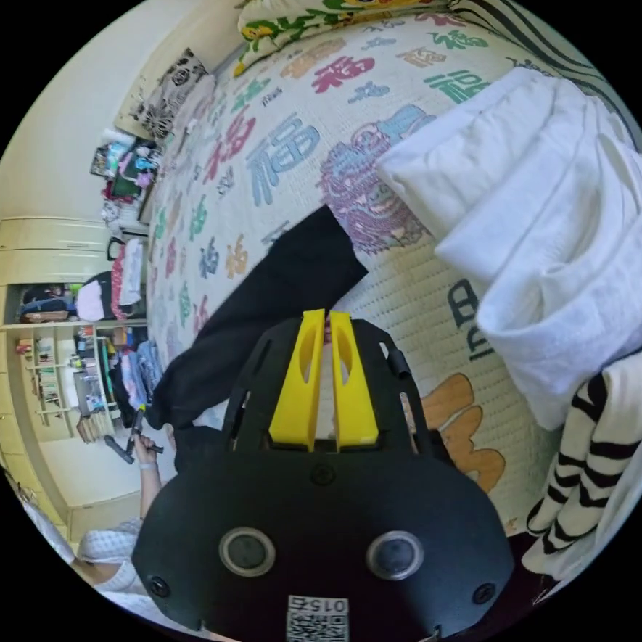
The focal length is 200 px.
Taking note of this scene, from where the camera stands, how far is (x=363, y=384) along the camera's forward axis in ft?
0.246

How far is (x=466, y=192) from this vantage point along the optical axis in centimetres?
7.2

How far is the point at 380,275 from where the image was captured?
16.3 cm

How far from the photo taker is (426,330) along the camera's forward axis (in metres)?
0.145

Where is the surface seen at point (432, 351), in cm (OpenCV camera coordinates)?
(8.6, 2.4, 14.3)

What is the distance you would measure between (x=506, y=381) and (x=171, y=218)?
861 mm

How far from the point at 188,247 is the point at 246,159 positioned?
9.40 inches

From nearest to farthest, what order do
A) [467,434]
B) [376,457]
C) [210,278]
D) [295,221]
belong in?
1. [376,457]
2. [467,434]
3. [295,221]
4. [210,278]

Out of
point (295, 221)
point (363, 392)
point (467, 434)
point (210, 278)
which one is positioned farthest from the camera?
point (210, 278)

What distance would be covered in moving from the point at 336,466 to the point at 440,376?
0.128 m

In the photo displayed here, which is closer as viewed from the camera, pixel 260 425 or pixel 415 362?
pixel 260 425

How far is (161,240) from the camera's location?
596 millimetres

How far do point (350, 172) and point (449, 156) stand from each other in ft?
0.396

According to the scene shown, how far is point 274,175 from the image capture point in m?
0.230

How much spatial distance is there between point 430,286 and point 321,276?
0.315 ft

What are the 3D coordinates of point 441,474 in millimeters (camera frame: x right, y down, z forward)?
(33, 43, 42)

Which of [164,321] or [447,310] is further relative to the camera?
[164,321]

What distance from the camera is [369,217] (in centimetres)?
16.4

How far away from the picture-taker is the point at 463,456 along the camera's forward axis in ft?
0.412

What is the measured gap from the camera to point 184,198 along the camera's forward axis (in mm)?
455

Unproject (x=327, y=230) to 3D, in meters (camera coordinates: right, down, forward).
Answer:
(0.006, -0.086, 0.182)

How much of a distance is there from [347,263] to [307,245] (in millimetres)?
46

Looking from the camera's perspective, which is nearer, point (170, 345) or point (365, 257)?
point (365, 257)
